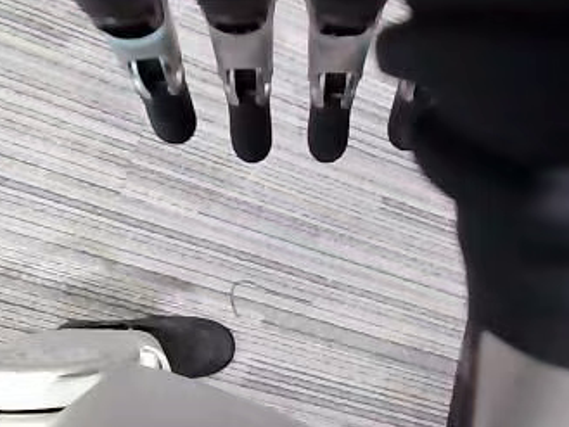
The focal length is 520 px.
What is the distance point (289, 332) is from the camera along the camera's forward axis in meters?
0.573

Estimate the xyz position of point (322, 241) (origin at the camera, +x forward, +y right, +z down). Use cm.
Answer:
(61.3, 4.5, 3.3)

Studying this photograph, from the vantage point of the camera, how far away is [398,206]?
0.649 m

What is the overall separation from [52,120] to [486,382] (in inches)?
23.06

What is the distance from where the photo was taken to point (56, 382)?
0.240m

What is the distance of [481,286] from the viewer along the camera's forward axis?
70mm

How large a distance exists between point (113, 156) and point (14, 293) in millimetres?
172

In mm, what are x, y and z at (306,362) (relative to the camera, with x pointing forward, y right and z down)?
(567, 25, 165)

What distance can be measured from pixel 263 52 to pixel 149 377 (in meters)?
0.127

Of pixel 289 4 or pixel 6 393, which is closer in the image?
pixel 6 393

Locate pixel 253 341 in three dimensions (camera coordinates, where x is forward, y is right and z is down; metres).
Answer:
(0.561, -0.034, 0.140)

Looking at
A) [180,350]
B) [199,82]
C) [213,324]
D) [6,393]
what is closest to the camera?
[6,393]

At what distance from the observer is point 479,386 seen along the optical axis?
0.254 ft

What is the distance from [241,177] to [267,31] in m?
0.459

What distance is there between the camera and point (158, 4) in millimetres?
126

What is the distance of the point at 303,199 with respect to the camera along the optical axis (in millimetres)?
623

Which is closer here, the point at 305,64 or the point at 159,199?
the point at 159,199

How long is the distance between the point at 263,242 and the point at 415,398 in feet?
0.829

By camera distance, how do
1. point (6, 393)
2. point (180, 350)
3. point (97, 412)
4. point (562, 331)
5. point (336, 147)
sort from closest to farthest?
1. point (562, 331)
2. point (97, 412)
3. point (336, 147)
4. point (6, 393)
5. point (180, 350)

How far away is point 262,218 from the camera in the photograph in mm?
603

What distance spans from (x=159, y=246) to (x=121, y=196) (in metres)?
0.067

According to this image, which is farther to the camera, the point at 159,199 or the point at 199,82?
the point at 199,82

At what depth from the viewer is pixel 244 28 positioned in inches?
5.78
